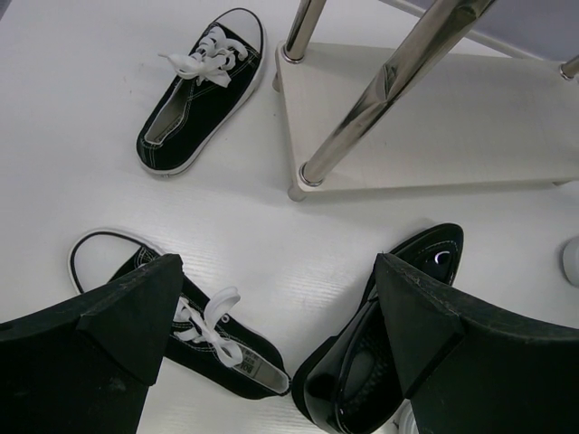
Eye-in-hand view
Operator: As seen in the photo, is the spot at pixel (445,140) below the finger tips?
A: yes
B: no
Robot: B
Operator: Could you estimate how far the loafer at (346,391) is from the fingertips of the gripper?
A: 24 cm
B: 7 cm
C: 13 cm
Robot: A
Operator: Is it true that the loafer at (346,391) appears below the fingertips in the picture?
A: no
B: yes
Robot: B
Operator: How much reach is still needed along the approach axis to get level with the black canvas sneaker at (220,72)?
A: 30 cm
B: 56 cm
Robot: A
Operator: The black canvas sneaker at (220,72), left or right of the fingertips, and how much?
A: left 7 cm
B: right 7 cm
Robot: A
